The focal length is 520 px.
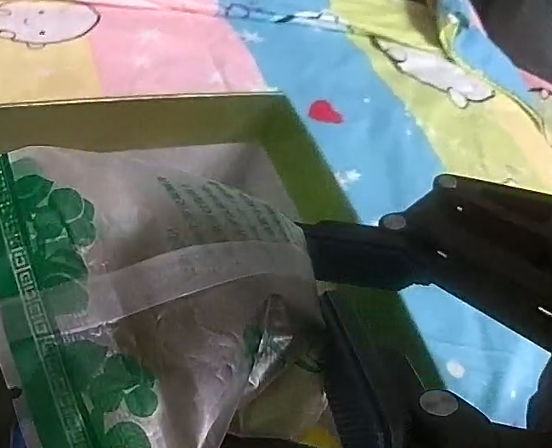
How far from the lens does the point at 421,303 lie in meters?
0.30

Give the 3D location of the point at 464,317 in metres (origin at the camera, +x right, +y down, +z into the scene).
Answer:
(0.119, 0.060, 0.311)

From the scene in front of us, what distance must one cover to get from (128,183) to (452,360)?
0.812 feet

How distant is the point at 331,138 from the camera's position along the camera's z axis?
0.36 meters

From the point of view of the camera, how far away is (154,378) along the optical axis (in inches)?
3.30

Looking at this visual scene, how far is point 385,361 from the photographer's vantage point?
97 millimetres

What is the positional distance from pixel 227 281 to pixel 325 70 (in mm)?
349

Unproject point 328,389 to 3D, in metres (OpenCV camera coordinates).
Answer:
(0.011, 0.034, 0.102)

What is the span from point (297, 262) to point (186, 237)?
2.6 centimetres

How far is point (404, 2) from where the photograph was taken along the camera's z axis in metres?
0.54

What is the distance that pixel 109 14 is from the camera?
0.37m

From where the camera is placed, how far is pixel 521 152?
46.6cm

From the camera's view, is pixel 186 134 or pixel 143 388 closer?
pixel 143 388

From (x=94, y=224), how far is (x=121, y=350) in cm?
2.3

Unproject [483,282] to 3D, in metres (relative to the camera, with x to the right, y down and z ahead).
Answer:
(0.055, 0.016, 0.131)

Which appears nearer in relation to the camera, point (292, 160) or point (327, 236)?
point (327, 236)

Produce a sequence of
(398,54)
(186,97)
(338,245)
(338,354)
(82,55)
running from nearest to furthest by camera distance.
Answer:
(338,354), (338,245), (186,97), (82,55), (398,54)

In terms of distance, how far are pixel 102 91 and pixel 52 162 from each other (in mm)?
247

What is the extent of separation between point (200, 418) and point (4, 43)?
1.072 ft

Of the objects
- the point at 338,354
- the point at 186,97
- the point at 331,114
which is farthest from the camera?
the point at 331,114

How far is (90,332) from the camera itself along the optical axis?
8.2 cm

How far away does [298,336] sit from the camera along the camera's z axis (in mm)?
103

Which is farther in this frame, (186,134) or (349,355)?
(186,134)
